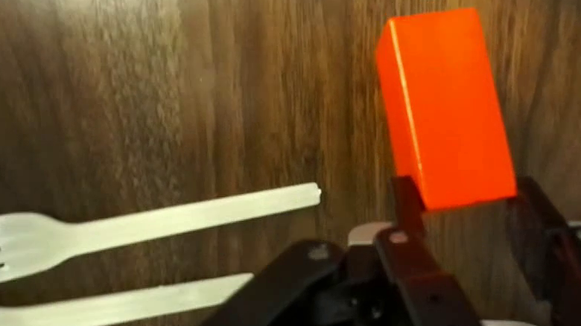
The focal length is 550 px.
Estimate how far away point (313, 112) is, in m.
0.215
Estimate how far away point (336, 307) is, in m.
0.117
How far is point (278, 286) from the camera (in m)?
0.108
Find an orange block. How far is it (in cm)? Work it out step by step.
Location: (440, 97)
Endpoints: (426, 14), (461, 206)
Span in the image = √((461 - 426)² + (206 - 14)²) = 195 px
Real span ≈ 5.8 cm
Distance from the camera = focal length × real span / span in the image = 550 × 5.8 / 195 = 16.4 cm
